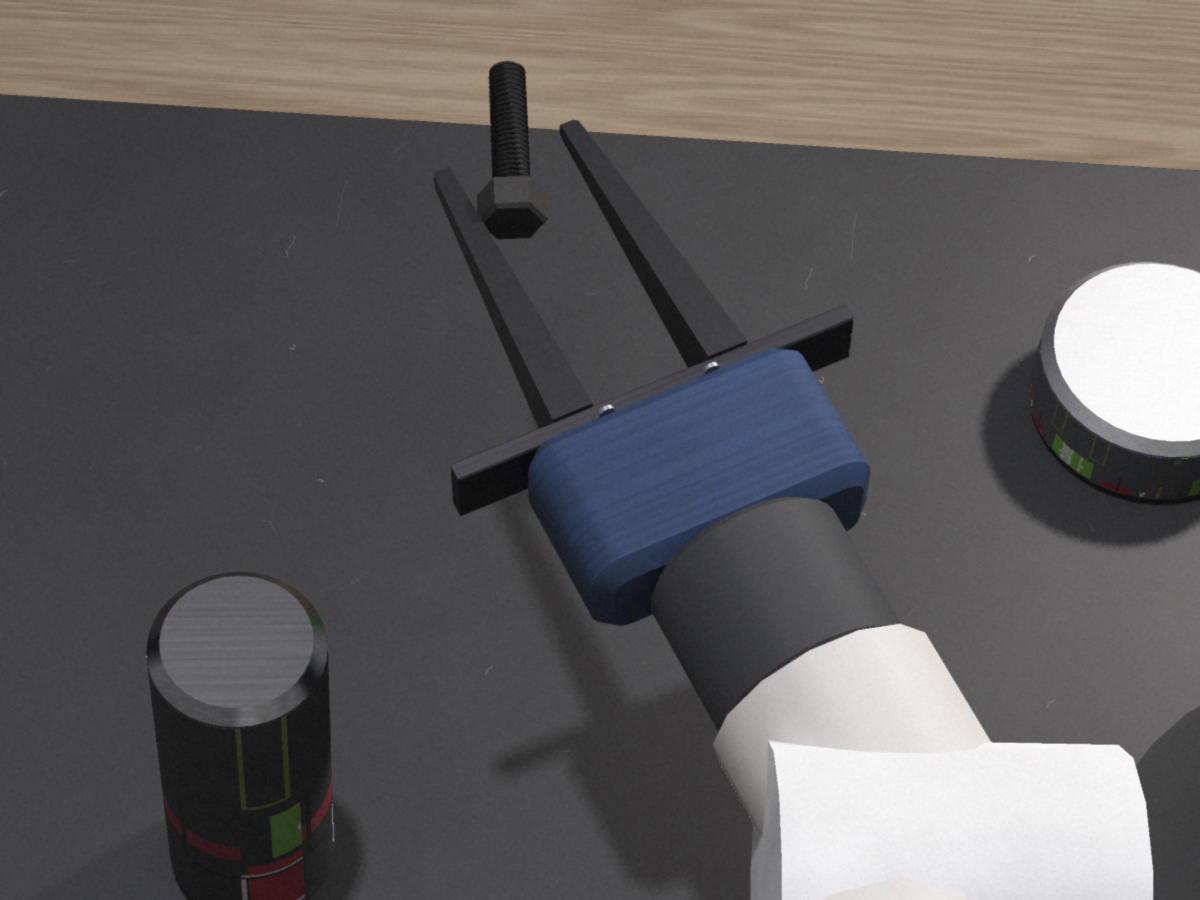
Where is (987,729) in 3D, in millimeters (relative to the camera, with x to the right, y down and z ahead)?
(131, 94, 1130)

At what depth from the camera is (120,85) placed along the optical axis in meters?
2.092

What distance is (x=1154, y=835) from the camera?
1.094 metres

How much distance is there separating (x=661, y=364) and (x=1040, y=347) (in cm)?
13.6

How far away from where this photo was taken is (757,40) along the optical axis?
214.0cm

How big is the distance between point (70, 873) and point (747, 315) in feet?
1.064

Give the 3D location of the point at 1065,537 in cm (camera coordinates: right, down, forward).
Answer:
(16.4, 3.1, 117.5)

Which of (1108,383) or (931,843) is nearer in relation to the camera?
(931,843)

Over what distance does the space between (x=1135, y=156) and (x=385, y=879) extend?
1141mm

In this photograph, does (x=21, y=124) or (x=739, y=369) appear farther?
(x=21, y=124)

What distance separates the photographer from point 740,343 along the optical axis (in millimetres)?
983

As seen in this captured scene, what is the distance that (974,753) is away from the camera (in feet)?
2.926

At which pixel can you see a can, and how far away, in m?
(243,738), 0.973 m

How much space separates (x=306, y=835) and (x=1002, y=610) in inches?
10.47

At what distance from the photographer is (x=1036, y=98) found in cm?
212.5

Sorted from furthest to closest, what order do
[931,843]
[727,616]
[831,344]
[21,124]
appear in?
[21,124], [831,344], [727,616], [931,843]

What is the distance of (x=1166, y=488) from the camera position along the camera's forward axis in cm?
117.5

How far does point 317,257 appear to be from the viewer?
4.026ft
